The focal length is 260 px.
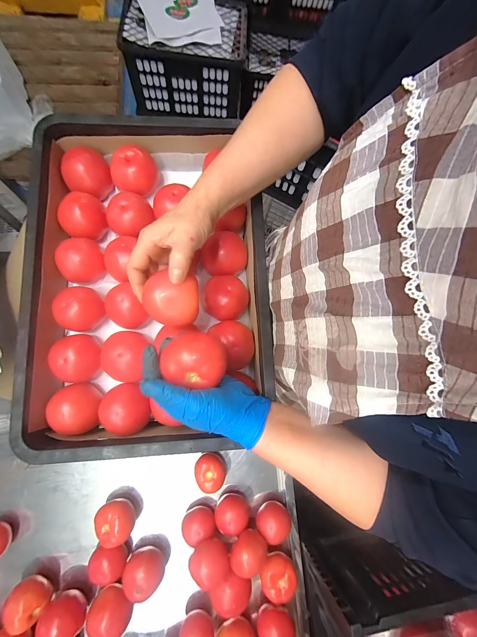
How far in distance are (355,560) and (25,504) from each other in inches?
25.74

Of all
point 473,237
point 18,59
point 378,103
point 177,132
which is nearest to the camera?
point 473,237

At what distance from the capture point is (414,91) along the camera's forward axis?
0.198m

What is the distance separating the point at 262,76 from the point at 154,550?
2093 millimetres

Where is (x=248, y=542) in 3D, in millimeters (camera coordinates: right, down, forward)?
(19, 415, 464)

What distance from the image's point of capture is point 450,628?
0.353 metres

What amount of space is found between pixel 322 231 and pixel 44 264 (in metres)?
0.407

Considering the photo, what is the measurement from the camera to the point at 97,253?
0.402 m

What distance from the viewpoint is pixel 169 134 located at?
432mm

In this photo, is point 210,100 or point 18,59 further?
point 18,59

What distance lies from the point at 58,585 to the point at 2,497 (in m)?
0.205

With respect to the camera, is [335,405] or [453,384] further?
[335,405]

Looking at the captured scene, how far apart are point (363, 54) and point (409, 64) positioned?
0.211ft

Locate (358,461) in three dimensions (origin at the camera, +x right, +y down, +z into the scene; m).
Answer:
(0.126, 0.152, 0.270)

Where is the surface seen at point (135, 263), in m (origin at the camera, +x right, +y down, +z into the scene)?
(-0.121, -0.062, 0.311)

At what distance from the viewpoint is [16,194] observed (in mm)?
1468

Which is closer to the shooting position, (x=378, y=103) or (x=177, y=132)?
(x=378, y=103)

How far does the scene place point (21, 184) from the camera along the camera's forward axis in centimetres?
154.2

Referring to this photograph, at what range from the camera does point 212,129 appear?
1.427ft

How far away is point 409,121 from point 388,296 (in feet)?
0.402

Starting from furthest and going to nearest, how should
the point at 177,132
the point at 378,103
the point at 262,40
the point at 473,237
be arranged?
the point at 262,40
the point at 177,132
the point at 378,103
the point at 473,237

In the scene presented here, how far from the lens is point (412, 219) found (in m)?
0.184

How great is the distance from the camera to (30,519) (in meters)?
0.506
